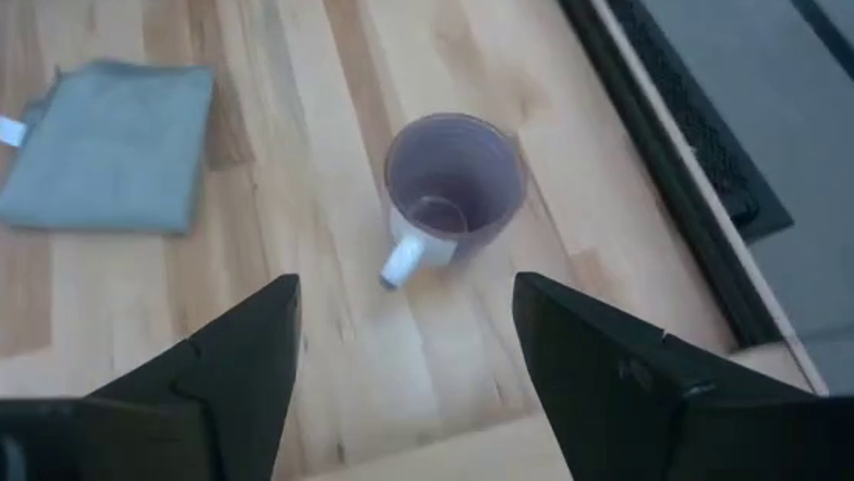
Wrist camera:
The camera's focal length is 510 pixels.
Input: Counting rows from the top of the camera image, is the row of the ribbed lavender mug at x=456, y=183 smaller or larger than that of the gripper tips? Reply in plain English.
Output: The row number is smaller for the ribbed lavender mug at x=456, y=183.
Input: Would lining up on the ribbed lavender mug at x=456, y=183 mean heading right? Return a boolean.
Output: true
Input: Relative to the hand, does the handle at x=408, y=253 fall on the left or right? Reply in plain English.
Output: Aligning the TCP with the handle at x=408, y=253 requires a shift to the right.
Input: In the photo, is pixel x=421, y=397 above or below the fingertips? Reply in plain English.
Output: In the photo, pixel x=421, y=397 is below the fingertips.
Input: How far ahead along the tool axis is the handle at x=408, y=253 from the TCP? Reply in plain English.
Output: Looking down the gripper's axis, the fingertips are behind the handle at x=408, y=253 by 17.9 cm.
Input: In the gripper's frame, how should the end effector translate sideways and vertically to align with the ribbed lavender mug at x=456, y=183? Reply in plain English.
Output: Aligning the claw with the ribbed lavender mug at x=456, y=183 in the gripper frame takes 6.1 cm right and 6.2 cm down.
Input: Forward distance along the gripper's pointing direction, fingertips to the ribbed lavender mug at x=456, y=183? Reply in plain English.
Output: The ribbed lavender mug at x=456, y=183 lies ahead of the gripper tips, along the gripper axis, by 26.3 cm.
